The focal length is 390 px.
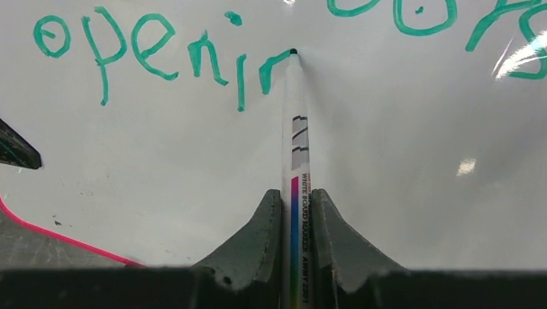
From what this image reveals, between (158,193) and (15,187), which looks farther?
(15,187)

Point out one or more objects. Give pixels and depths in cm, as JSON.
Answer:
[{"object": "whiteboard", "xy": [426, 170], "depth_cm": 18.4}, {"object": "marker", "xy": [295, 133], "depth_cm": 14.7}]

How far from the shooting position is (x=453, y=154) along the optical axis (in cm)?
17.5

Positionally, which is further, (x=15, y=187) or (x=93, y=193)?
(x=15, y=187)

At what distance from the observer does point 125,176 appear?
252mm

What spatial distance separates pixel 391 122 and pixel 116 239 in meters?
0.226

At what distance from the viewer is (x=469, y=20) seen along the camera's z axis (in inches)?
5.69

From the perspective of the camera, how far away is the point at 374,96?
17.0 cm

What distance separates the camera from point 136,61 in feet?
0.645

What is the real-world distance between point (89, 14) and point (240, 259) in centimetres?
15.8

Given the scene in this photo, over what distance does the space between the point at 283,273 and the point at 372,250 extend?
0.029m

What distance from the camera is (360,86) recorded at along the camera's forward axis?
6.67 inches

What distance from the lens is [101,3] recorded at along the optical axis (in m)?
0.183

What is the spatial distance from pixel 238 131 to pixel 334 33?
72mm

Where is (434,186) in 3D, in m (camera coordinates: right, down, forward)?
(0.081, 0.016, 0.189)

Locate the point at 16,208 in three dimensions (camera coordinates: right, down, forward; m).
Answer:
(-0.197, 0.042, 0.314)

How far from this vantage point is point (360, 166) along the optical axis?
0.194 m

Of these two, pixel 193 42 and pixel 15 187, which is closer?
pixel 193 42
